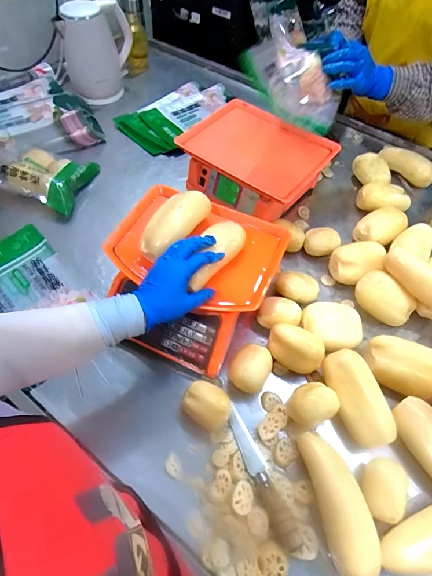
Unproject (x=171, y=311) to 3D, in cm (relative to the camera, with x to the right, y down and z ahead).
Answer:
(-6.6, 3.5, 51.2)

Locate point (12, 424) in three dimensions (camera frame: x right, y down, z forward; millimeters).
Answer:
(-137, 92, 234)

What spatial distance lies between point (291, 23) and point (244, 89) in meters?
0.424

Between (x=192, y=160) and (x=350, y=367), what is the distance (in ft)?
1.774

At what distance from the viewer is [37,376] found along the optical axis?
17.04 inches

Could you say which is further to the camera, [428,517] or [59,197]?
[59,197]

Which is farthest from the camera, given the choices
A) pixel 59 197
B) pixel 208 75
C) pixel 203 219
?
pixel 208 75

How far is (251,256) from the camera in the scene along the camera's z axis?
61.3 centimetres

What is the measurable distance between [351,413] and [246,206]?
1.541 feet

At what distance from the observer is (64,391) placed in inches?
22.44

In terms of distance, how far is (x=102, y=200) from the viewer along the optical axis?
871mm

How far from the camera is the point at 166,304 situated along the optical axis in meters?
0.507

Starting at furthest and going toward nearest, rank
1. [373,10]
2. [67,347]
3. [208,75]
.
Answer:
[208,75] → [373,10] → [67,347]

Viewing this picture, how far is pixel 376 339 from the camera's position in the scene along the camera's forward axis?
60.5cm

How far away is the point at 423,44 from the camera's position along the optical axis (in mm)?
807

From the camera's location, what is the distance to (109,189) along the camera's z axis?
2.922 feet

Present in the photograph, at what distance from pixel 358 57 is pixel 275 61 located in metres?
0.168

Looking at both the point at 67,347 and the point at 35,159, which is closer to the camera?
the point at 67,347

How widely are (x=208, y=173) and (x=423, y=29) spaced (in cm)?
58.8

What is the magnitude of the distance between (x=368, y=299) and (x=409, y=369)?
0.139 metres

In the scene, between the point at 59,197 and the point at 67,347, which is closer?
the point at 67,347

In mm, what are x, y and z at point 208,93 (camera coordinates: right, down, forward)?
(-23, -614, 1099)

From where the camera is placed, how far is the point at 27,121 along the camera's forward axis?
86.9cm
